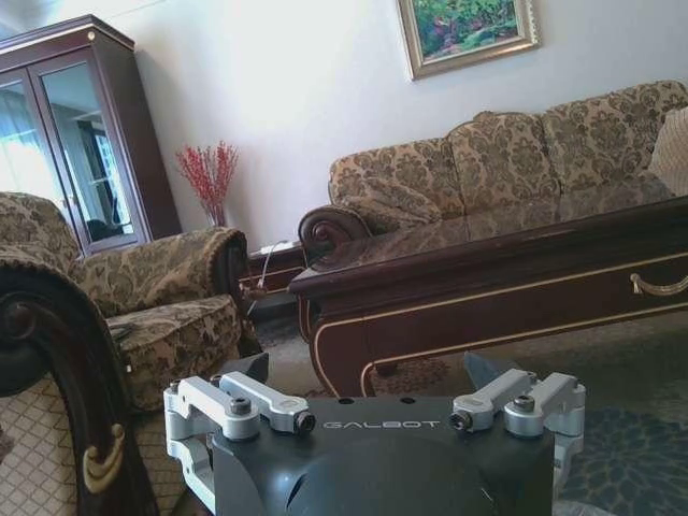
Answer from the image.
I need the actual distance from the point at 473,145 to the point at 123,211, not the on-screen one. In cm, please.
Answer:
about 212.3 cm
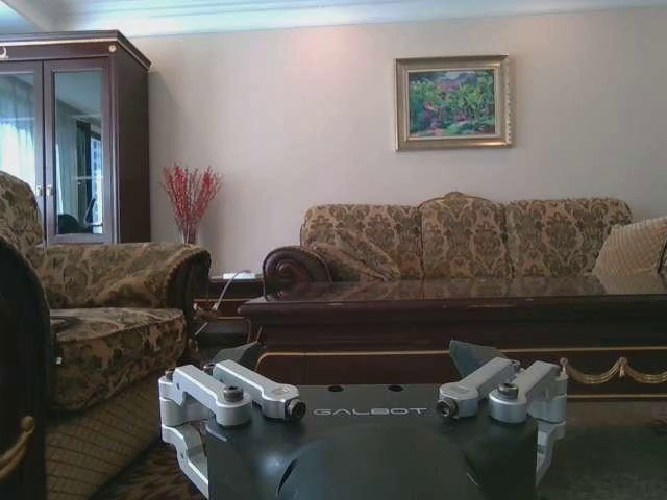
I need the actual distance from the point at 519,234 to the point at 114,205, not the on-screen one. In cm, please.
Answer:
about 245.7 cm
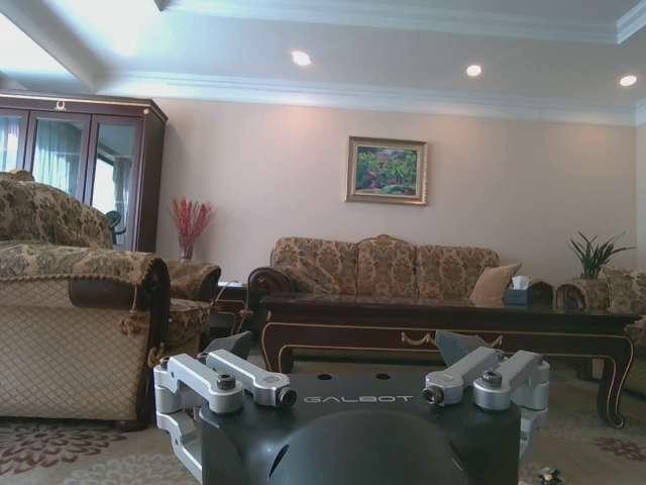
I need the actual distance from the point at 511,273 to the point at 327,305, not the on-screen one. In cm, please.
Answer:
about 190.4 cm
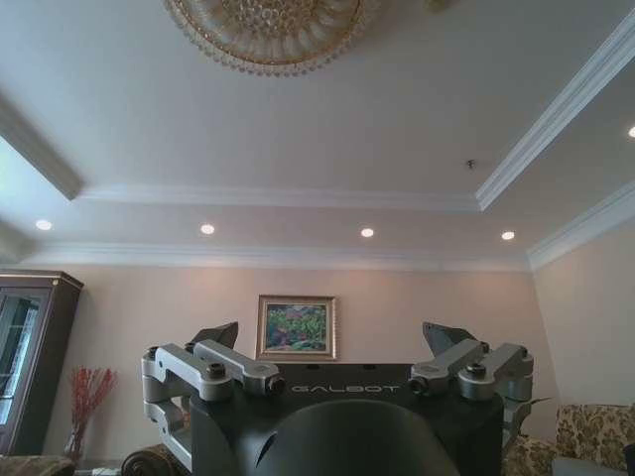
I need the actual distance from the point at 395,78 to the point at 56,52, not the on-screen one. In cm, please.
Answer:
about 176.3 cm
